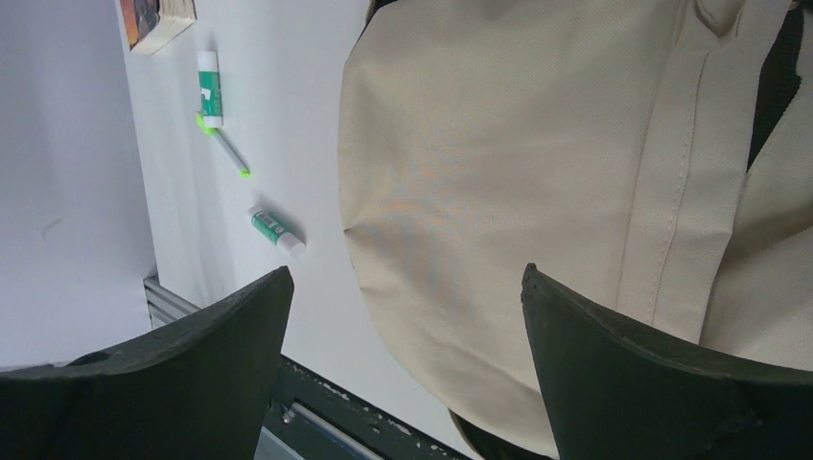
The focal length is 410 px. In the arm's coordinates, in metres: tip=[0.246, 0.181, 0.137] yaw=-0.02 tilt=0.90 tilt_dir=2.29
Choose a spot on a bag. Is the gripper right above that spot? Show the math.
Bag: pixel (548, 125)
Spot straight below the gripper: (528, 223)
Error right in the picture ≈ 0.008 m
Error up in the picture ≈ 0.052 m
Picture right, in the arm's axes = (cos(yaw), sin(yaw)) = (cos(-0.02), sin(-0.02)) = (1.000, -0.020)
Picture up, in the arm's axes = (-sin(yaw), cos(yaw)) = (0.020, 1.000)
Move = error right × picture right + error up × picture up = 0.008 × (1.000, -0.020) + 0.052 × (0.020, 1.000) = (0.009, 0.052) m
Target = tip + move = (0.246, 0.181) + (0.009, 0.052) = (0.255, 0.233) m
Length of the move = √(0.009² + 0.052²) = 0.053 m
Lined up (within 0.02 m)? 0.053 ≥ 0.02, so no
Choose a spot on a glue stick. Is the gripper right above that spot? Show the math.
Glue stick: pixel (286, 241)
Spot straight below the gripper: (528, 223)
Error right in the picture ≈ -0.252 m
Error up in the picture ≈ -0.064 m
Picture right, in the arm's axes = (cos(yaw), sin(yaw)) = (cos(-0.02), sin(-0.02)) = (1.000, -0.020)
Picture up, in the arm's axes = (-sin(yaw), cos(yaw)) = (0.020, 1.000)
Move = error right × picture right + error up × picture up = -0.252 × (1.000, -0.020) + (-0.064) × (0.020, 1.000) = (-0.253, -0.059) m
Target = tip + move = (0.246, 0.181) + (-0.253, -0.059) = (-0.007, 0.122) m
Length of the move = √((-0.253)² + (-0.059)²) = 0.260 m
Lined up (within 0.02 m)? 0.260 ≥ 0.02, so no
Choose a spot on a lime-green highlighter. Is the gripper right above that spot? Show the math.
Lime-green highlighter: pixel (213, 131)
Spot straight below the gripper: (528, 223)
Error right in the picture ≈ -0.398 m
Error up in the picture ≈ 0.037 m
Picture right, in the arm's axes = (cos(yaw), sin(yaw)) = (cos(-0.02), sin(-0.02)) = (1.000, -0.020)
Picture up, in the arm's axes = (-sin(yaw), cos(yaw)) = (0.020, 1.000)
Move = error right × picture right + error up × picture up = -0.398 × (1.000, -0.020) + 0.037 × (0.020, 1.000) = (-0.397, 0.045) m
Target = tip + move = (0.246, 0.181) + (-0.397, 0.045) = (-0.151, 0.226) m
Length of the move = √((-0.397)² + 0.045²) = 0.400 m
Lined up (within 0.02 m)? 0.400 ≥ 0.02, so no
